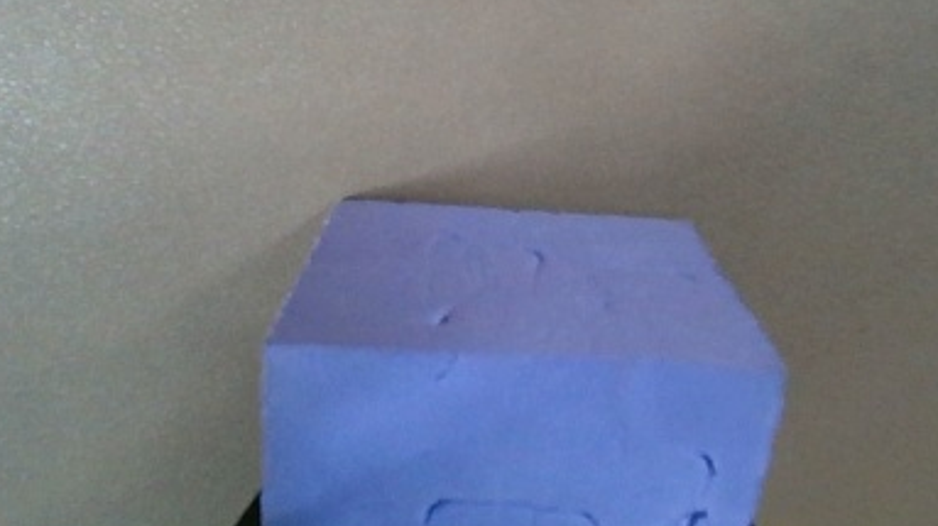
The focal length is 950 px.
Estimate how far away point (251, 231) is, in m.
0.16
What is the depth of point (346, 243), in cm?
14.3
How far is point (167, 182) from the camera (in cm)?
15.8
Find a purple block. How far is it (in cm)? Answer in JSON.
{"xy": [520, 404], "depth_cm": 11.5}
